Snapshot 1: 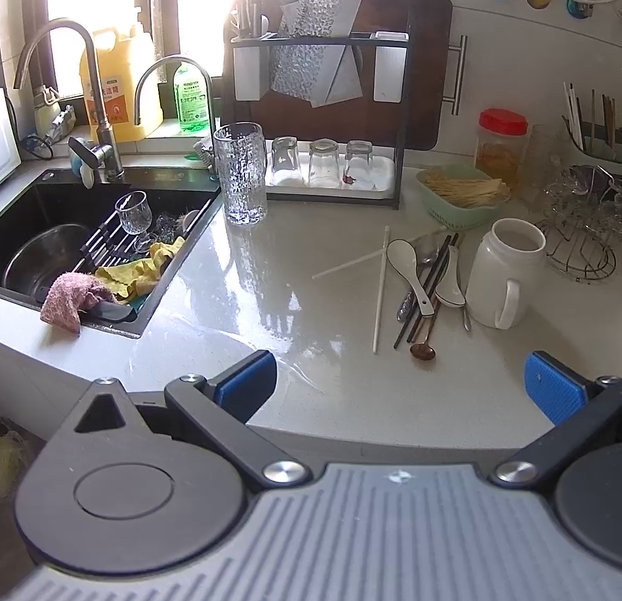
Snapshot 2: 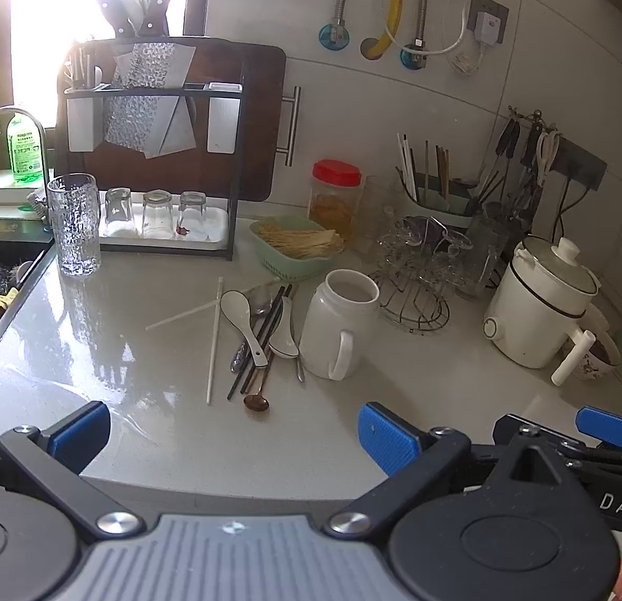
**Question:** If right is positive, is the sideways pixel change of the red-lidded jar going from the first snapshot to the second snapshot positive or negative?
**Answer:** negative

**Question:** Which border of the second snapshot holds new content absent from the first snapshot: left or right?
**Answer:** right

